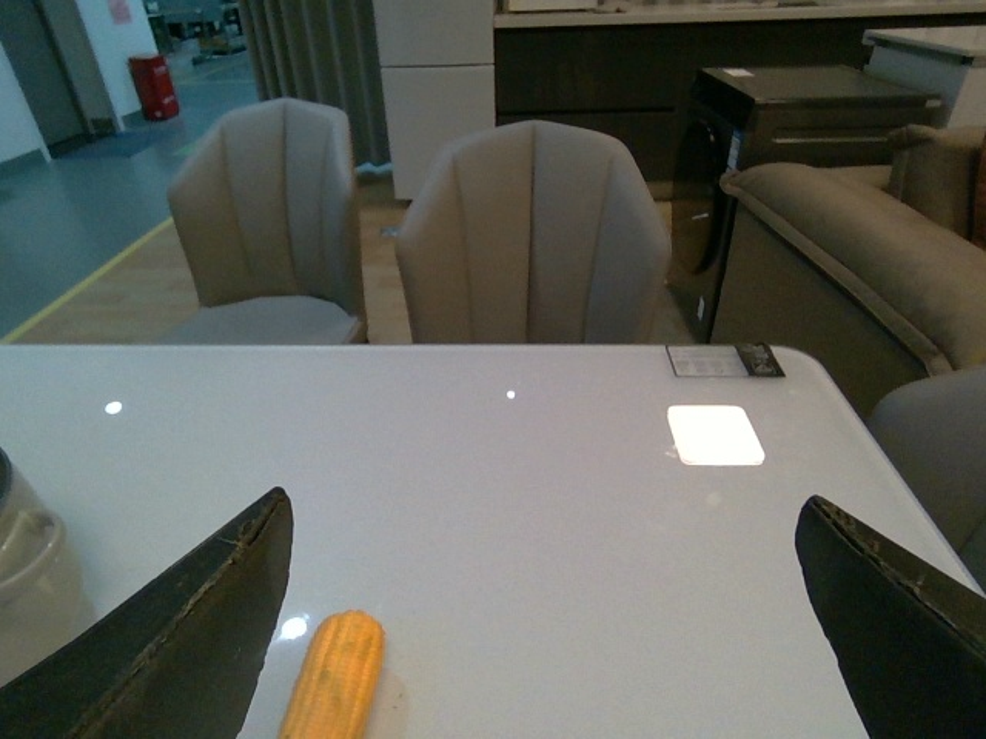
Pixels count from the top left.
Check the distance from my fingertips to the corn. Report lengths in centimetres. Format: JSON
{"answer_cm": 33.5}

